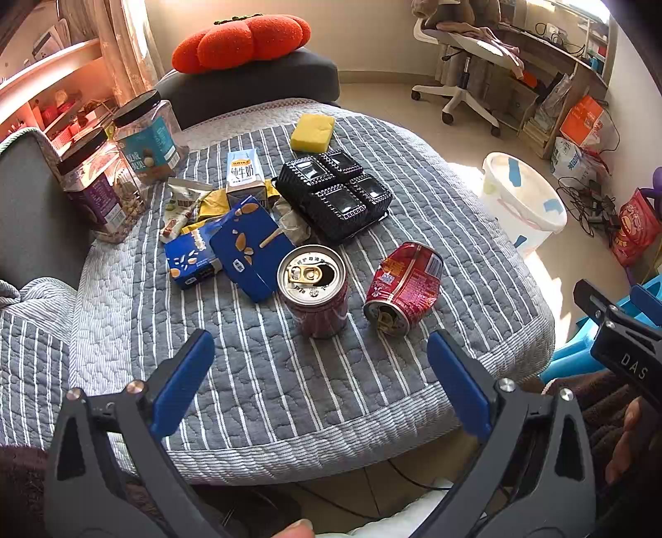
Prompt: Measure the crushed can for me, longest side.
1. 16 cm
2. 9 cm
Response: 2

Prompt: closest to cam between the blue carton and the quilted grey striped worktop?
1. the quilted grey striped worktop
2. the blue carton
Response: 1

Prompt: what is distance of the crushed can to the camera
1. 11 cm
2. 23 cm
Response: 2

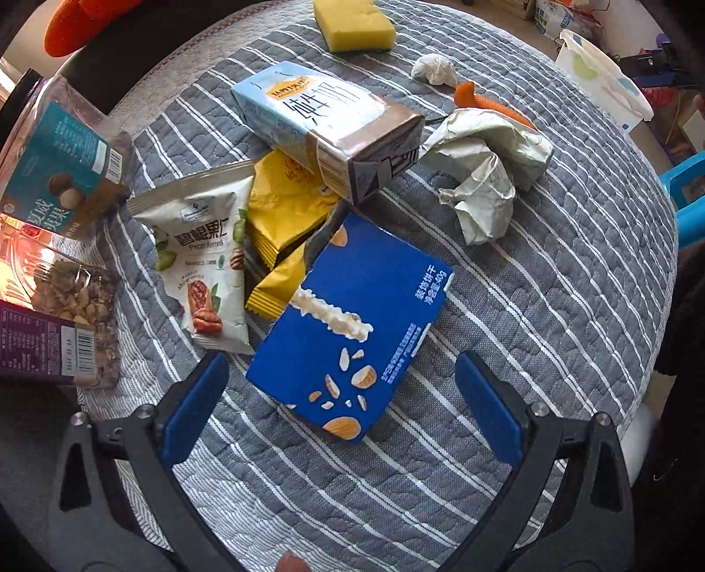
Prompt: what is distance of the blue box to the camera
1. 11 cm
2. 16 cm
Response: 1

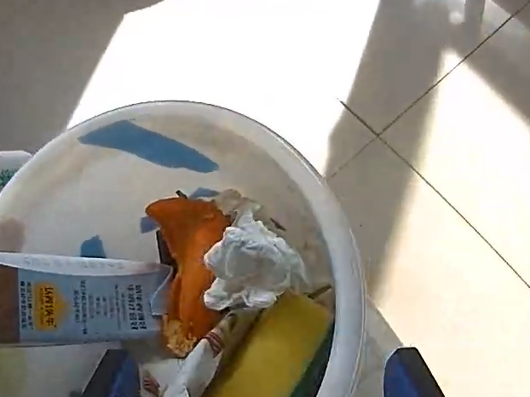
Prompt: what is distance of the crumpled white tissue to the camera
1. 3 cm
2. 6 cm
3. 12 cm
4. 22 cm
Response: 4

